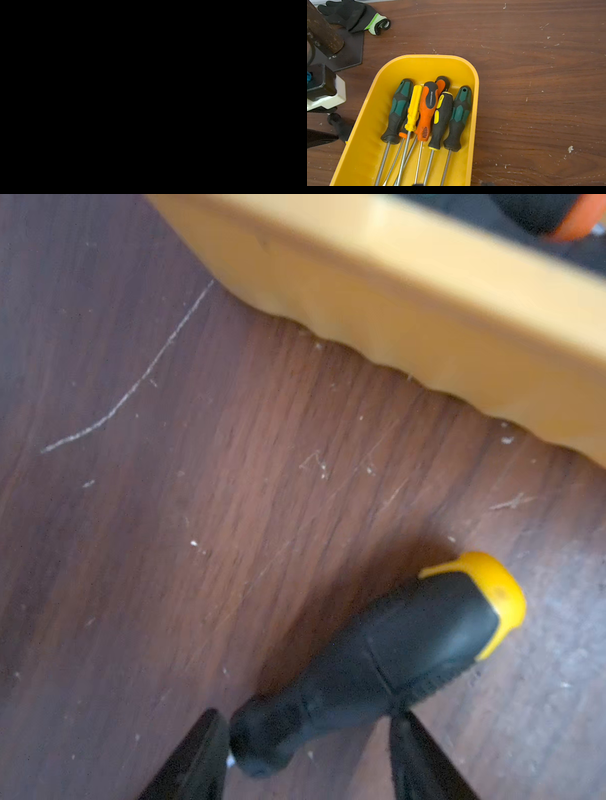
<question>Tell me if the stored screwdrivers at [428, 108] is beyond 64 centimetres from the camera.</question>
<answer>Nope.</answer>
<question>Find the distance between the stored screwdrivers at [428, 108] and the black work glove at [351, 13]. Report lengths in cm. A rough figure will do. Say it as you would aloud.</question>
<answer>Thirty-nine centimetres.</answer>
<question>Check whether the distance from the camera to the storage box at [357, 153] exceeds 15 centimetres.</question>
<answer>Yep.</answer>
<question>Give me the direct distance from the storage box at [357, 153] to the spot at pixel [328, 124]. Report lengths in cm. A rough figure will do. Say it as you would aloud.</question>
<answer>Fourteen centimetres.</answer>
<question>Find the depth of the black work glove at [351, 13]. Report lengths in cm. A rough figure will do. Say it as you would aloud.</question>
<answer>Forty-eight centimetres.</answer>
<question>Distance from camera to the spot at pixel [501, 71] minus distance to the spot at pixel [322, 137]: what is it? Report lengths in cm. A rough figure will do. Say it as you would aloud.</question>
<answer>Nine centimetres.</answer>
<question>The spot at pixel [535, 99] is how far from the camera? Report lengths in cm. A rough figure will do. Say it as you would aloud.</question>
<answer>Thirty-one centimetres.</answer>
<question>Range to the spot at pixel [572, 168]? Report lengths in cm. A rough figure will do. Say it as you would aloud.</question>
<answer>Twenty-five centimetres.</answer>
